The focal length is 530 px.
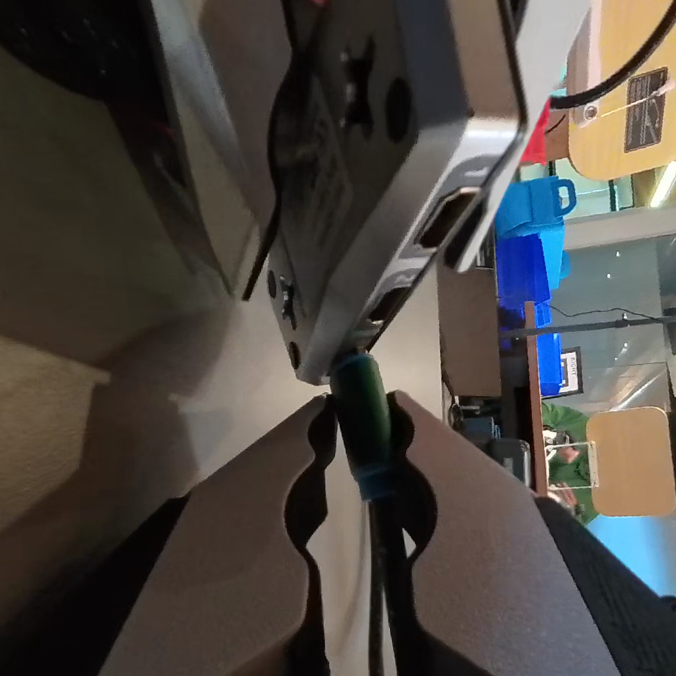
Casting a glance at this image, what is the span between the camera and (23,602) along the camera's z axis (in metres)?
0.077

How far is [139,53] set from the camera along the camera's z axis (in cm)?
11.1

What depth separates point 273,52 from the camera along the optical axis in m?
0.102

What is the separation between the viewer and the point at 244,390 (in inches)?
6.07

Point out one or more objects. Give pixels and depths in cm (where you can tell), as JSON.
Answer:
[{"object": "black cable", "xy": [376, 631]}, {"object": "switch", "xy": [388, 86], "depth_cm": 7.9}, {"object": "green HDMI plug", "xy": [364, 413], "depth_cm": 11.8}]

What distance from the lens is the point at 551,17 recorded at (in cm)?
12.2

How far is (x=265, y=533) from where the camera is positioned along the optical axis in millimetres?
83

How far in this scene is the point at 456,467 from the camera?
0.099 metres

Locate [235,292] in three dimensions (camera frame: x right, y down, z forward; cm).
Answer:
(-2.3, -0.8, 12.8)

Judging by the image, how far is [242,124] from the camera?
0.105 meters
